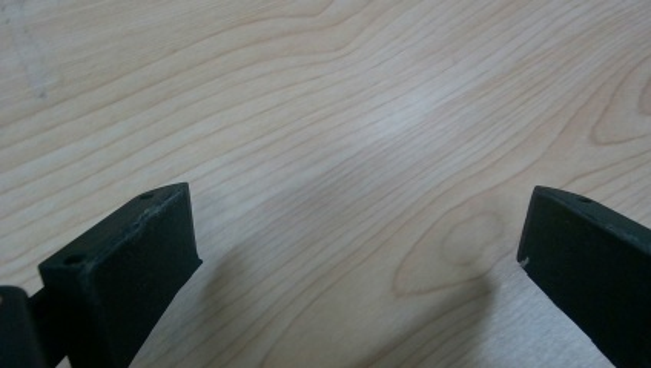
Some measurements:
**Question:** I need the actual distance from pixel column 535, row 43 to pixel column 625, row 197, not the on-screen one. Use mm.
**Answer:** 77 mm

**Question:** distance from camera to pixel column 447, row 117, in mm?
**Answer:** 132 mm

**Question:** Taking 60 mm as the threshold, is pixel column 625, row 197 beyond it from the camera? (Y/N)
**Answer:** Y

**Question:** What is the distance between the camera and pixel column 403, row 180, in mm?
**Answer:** 119 mm

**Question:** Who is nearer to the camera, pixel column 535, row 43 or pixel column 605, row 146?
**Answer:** pixel column 605, row 146

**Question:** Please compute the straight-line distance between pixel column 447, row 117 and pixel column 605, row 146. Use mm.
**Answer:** 60 mm

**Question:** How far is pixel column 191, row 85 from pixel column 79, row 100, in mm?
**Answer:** 45 mm

